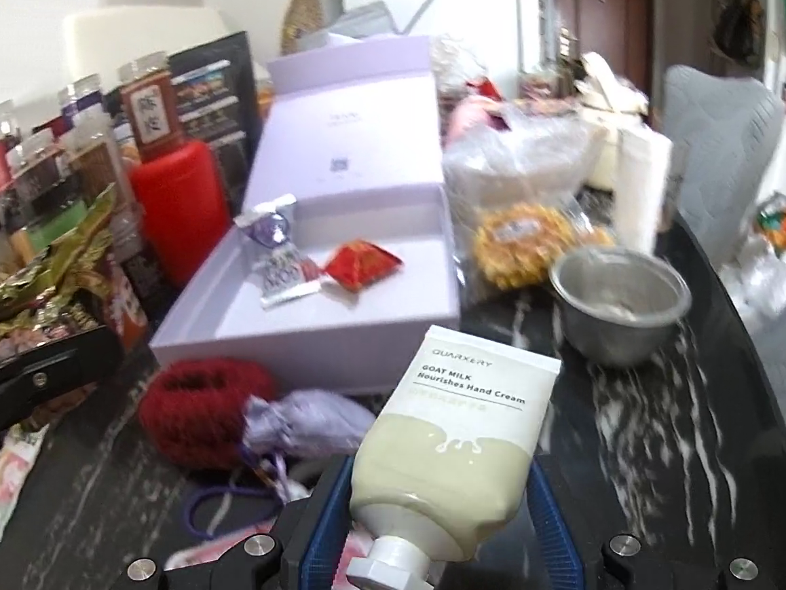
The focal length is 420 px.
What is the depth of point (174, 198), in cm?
34.2
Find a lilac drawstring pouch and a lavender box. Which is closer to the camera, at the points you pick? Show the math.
Lilac drawstring pouch: at (309, 426), depth ~ 20.0 cm
Lavender box: at (316, 352), depth ~ 25.2 cm
Compare the depths: 20.0 < 25.2
Closer: lilac drawstring pouch
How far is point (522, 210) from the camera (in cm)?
35.3
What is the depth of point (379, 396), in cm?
27.6
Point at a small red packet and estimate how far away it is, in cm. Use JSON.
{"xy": [360, 263], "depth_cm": 34.9}
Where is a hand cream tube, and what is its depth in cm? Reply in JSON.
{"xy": [452, 440], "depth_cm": 11.6}
